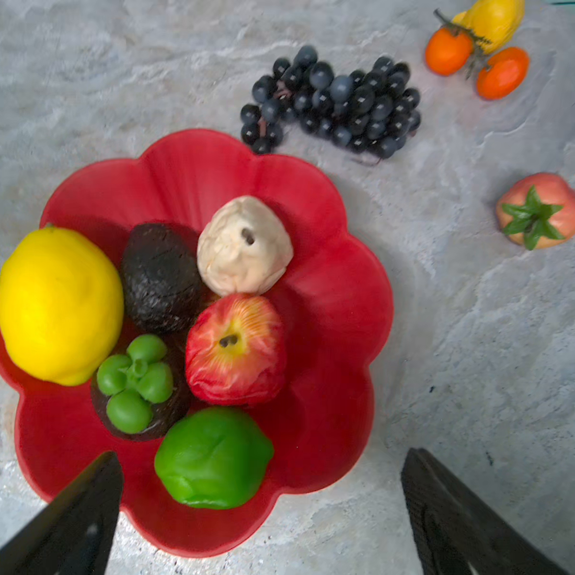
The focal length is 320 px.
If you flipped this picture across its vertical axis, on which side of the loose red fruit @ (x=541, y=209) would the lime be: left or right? right
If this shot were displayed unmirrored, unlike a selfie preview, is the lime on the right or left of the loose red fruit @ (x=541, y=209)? left
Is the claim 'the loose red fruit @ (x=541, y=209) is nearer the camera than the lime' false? yes
